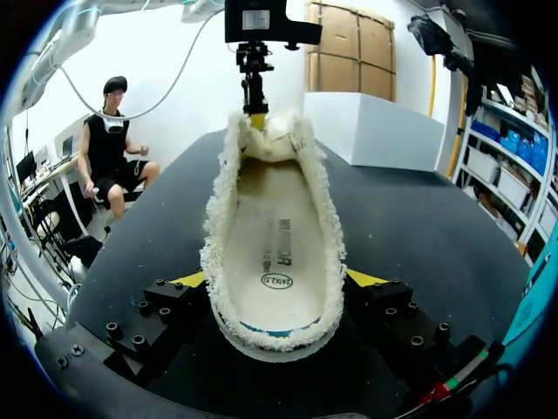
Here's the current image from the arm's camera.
| the spot at pixel <420, 149> distance from lens | 326 millimetres |
| viewer distance to the shoe near <275, 253> | 115 millimetres |
| the cream insole near <277, 229> distance to camera | 135 millimetres |
| est. distance the cream insole near <277, 229> to the shoe near <275, 253> | 24 millimetres |
| nearer the camera, the spot at pixel <165, 140> or the spot at pixel <336, 152> | The spot at pixel <336, 152> |
| the spot at pixel <276, 258> observed depth | 112 millimetres |
